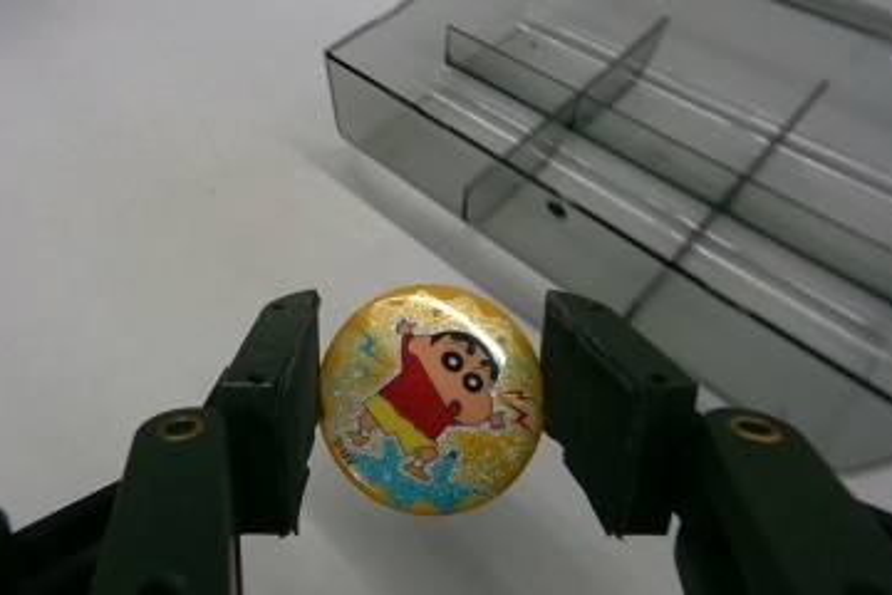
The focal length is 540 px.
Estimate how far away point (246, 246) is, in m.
0.188
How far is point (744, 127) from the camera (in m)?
0.203
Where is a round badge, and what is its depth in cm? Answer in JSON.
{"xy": [432, 402], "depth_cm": 8.6}
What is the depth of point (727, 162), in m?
0.195
